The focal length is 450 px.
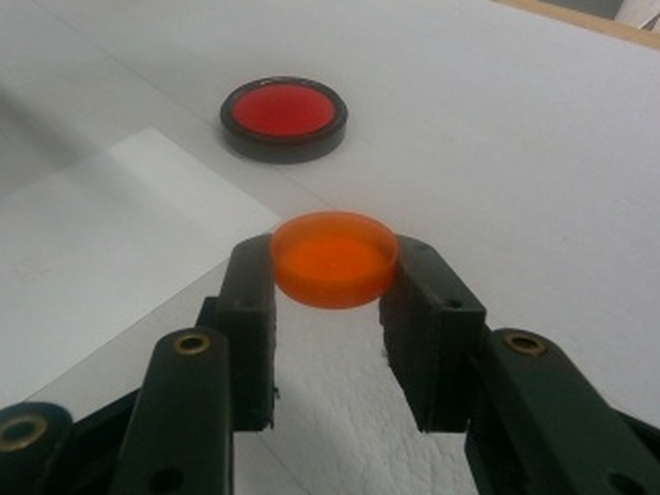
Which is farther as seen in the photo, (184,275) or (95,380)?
(184,275)

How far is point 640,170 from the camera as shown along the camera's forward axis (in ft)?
0.796

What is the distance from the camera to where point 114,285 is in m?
0.169

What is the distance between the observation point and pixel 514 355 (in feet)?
0.215

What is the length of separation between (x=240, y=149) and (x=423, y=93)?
126 millimetres

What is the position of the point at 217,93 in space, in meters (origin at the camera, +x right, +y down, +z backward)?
(-0.070, -0.095, -0.273)

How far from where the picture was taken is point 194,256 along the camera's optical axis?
0.598ft

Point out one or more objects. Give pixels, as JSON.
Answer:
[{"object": "flat orange cap", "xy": [333, 256]}]

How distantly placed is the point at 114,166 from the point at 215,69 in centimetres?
11.4

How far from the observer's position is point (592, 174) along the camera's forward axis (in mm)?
238

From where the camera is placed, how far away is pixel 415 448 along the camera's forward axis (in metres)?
0.137

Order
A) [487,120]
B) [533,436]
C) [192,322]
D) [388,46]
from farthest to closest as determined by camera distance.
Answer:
[388,46] > [487,120] > [192,322] > [533,436]

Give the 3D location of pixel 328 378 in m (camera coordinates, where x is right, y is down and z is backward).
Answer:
(-0.001, 0.044, -0.151)

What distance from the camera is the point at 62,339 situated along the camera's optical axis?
15.1 centimetres

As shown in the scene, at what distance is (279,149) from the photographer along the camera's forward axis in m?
0.221

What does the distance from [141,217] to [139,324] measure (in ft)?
0.190

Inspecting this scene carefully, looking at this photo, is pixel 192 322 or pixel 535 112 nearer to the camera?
pixel 192 322

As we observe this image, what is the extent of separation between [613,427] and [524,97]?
276 mm
